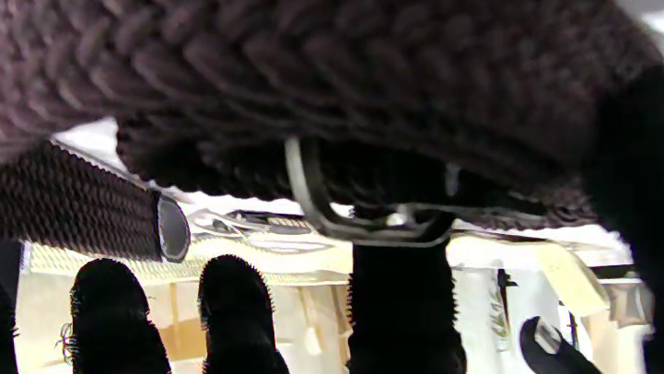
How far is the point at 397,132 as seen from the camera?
0.200 ft

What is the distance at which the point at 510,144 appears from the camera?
2.64 inches

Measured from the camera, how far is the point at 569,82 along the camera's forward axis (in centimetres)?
6.8

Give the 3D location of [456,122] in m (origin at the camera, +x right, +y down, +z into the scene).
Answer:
(0.014, -0.008, 0.061)

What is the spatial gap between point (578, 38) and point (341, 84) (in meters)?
0.035

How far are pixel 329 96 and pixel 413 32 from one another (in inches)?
0.46

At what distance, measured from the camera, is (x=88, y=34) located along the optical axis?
5.4cm

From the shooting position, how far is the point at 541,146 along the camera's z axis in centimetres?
6.7

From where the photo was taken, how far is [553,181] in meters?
0.073

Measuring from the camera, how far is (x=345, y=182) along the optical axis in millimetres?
105

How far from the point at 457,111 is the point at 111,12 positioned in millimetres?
41

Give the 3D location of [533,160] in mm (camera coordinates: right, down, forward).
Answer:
(26, -4, 70)

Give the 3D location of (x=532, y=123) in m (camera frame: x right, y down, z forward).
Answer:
(0.024, -0.008, 0.065)

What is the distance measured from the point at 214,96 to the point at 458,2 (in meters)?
0.030

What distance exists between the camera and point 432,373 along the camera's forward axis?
113 millimetres

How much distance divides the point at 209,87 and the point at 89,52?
15mm

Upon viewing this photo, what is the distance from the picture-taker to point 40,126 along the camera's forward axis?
2.37 inches
